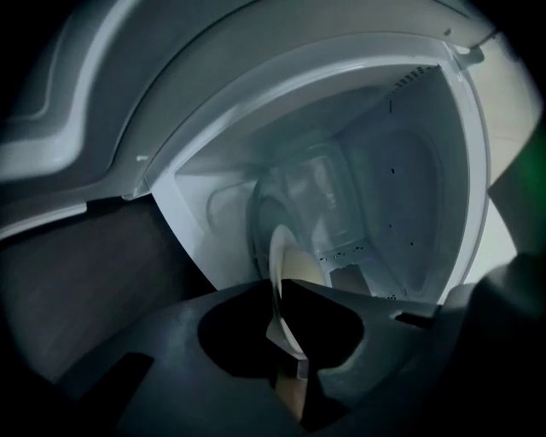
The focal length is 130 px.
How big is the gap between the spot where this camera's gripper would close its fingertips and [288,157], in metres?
0.26

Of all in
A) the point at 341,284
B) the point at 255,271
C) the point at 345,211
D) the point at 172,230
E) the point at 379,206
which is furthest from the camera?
the point at 345,211

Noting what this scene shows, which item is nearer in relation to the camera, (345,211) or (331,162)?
(331,162)

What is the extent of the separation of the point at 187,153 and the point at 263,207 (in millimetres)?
122

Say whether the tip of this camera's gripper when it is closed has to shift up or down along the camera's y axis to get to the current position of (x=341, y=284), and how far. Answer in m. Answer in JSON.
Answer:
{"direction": "down", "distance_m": 0.093}

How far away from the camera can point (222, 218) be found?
10.4 cm

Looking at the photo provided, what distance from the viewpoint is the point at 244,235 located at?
124 mm

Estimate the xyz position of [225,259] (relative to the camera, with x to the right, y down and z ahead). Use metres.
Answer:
(-0.037, 0.033, 0.094)

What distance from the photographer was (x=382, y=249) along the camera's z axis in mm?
230

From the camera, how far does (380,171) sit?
0.542ft

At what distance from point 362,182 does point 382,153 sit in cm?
11.3

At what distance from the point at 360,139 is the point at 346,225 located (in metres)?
0.23

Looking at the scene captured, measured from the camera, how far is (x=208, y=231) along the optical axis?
0.285ft

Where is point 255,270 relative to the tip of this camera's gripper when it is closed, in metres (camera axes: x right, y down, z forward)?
(-0.026, 0.000, 0.012)

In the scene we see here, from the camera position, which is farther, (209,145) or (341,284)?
(341,284)

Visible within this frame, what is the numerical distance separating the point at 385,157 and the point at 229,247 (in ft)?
0.72

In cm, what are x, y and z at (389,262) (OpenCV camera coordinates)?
(23.7, 9.4, 20.4)

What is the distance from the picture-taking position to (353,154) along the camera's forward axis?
0.713 ft

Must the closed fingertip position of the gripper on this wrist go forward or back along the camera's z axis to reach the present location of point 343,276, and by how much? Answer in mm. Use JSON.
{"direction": "forward", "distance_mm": 145}

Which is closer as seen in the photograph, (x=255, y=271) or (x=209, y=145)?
(x=209, y=145)

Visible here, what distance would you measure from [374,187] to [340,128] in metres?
0.12

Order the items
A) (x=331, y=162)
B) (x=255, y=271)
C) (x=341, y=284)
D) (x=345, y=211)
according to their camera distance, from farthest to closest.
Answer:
(x=345, y=211)
(x=331, y=162)
(x=341, y=284)
(x=255, y=271)

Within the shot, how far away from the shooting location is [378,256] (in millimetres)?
250

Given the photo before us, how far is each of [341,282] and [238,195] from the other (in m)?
0.27

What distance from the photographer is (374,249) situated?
0.27m

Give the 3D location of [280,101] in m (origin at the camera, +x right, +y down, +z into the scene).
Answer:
(0.003, -0.055, 0.049)

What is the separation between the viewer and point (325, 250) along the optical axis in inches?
14.10
